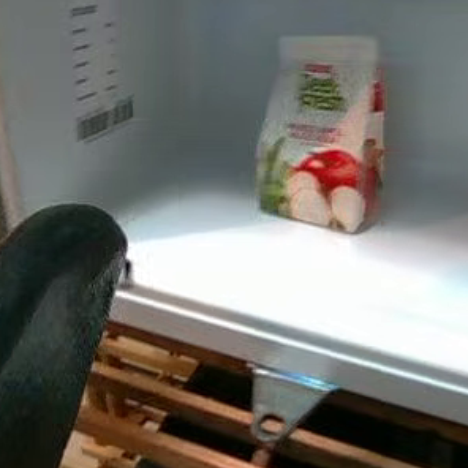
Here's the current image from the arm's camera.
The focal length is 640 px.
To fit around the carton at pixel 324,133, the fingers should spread 7.8 cm.
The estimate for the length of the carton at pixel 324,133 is 12.0 cm.
